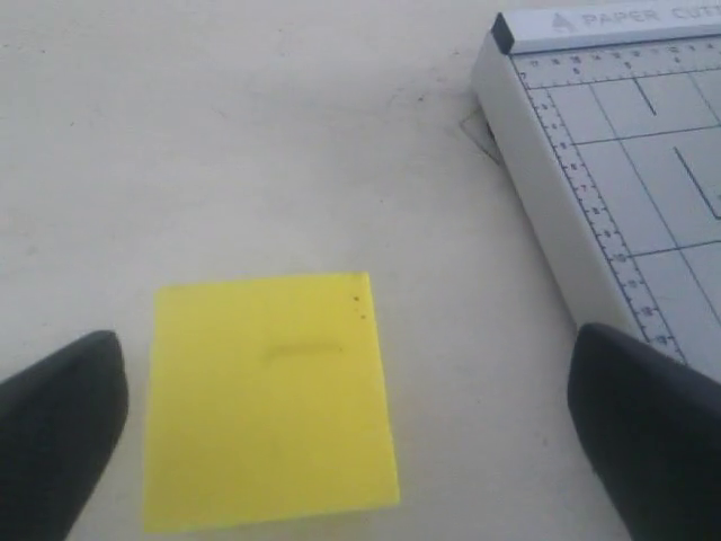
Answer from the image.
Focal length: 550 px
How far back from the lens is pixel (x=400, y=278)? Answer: 229 mm
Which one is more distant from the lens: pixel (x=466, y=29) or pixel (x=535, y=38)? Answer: pixel (x=466, y=29)
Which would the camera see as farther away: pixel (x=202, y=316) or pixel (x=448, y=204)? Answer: pixel (x=448, y=204)
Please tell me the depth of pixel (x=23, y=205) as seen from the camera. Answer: 231 mm
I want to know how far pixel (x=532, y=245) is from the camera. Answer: 243 mm
